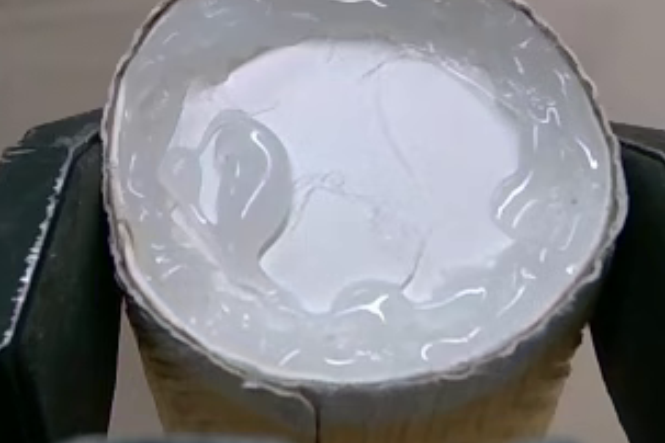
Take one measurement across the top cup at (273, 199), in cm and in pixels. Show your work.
True size ~ 4.9 cm
Endpoints: (103, 139), (589, 313)
Apparent size = sqrt((589 - 103)**2 + (313 - 139)**2) = 516 px
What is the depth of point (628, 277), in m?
0.09
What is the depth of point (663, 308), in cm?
7.7
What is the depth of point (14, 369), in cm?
6.1
